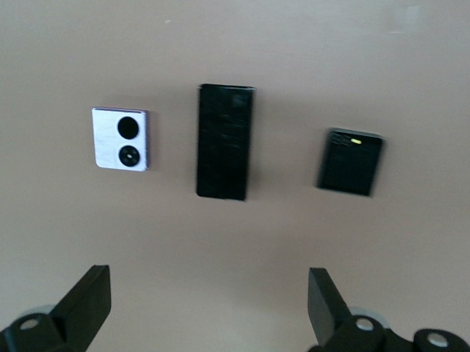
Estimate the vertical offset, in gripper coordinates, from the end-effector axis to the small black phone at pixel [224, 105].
9.3 centimeters up

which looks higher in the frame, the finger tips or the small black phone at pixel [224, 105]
the small black phone at pixel [224, 105]

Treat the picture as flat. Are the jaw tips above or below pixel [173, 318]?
above

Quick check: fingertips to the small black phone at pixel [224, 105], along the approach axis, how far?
about 27.5 centimeters

